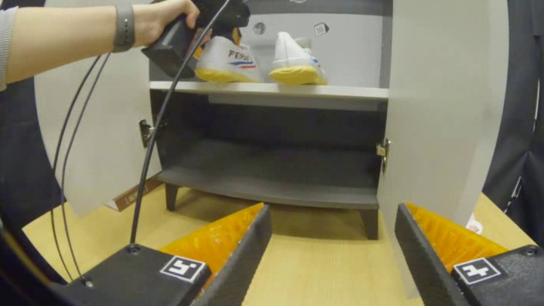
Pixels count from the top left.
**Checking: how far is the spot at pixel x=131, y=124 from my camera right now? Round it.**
17 inches

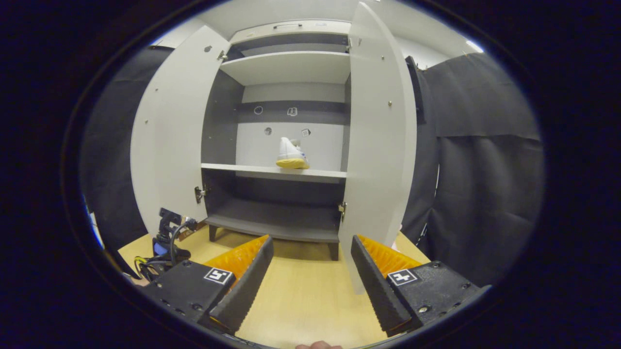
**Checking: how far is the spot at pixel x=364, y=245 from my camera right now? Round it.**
5 inches

